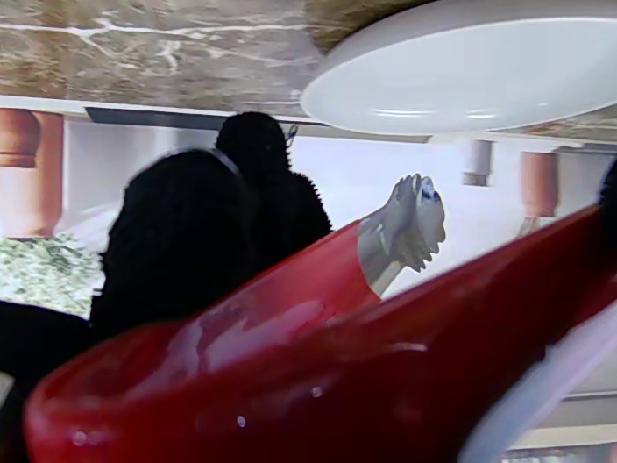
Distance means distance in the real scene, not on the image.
straight-line distance pixel (527,70) to pixel (223,81): 0.257 m
measured depth of pixel (564,188): 0.880 m
plate (x, y): (493,65)
